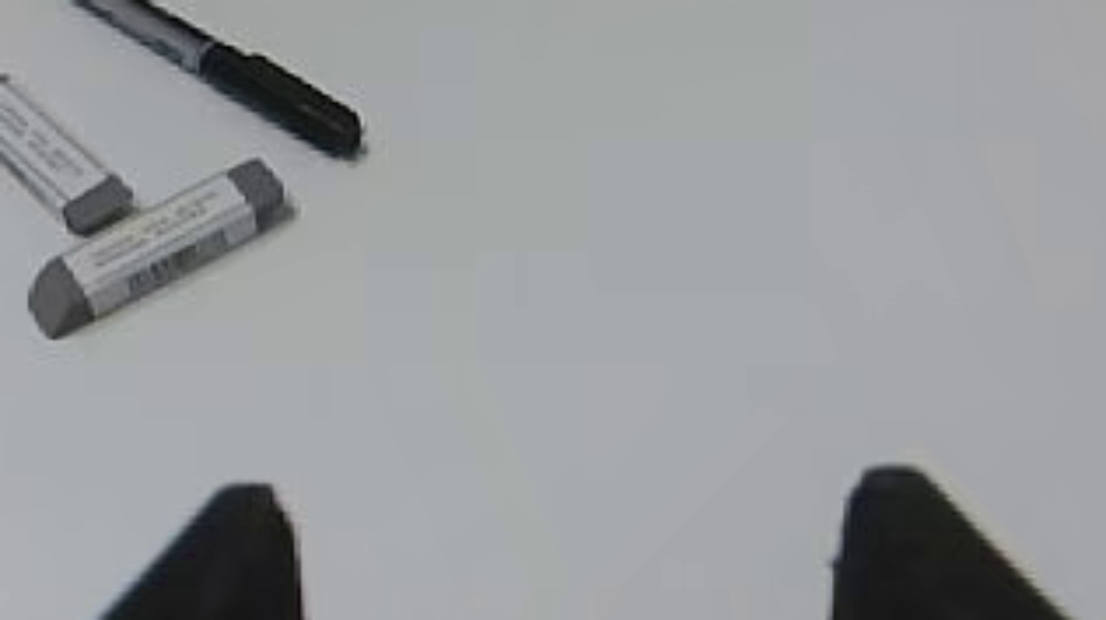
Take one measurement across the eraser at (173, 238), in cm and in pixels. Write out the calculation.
Actual span ~ 6.5 cm
Edge pixels: (31, 310), (278, 186)
Span in the image = sqrt((278 - 31)**2 + (310 - 186)**2) = 276 px
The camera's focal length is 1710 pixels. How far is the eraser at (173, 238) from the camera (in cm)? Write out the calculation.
Distance from the camera = focal length * actual span / span in the image = 1710 * 6.5 / 276 = 40.3 cm
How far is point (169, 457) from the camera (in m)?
0.386
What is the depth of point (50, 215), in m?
0.428
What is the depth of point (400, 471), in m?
0.385
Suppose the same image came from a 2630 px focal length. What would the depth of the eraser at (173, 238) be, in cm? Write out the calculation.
Distance from the camera = focal length * actual span / span in the image = 2630 * 6.5 / 276 = 61.9 cm
